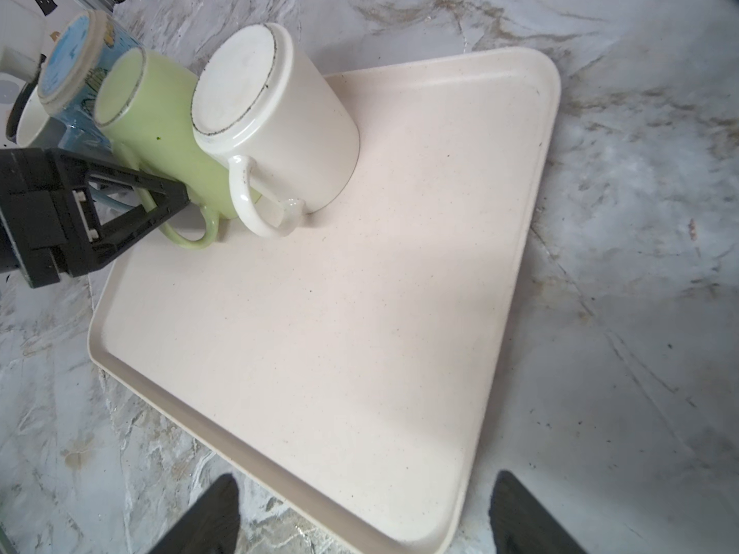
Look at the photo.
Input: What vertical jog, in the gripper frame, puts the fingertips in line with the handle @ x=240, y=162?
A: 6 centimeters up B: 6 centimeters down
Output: A: 6 centimeters up
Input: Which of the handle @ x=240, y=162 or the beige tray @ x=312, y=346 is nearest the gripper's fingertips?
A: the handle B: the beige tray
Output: B: the beige tray
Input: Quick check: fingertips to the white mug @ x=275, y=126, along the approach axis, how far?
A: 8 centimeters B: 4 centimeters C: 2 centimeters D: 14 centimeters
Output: D: 14 centimeters
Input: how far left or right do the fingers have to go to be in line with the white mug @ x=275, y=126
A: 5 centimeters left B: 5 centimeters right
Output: A: 5 centimeters left
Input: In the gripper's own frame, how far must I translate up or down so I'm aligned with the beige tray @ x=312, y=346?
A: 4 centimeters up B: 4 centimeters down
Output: B: 4 centimeters down
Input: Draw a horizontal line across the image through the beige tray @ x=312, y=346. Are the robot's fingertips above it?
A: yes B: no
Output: B: no
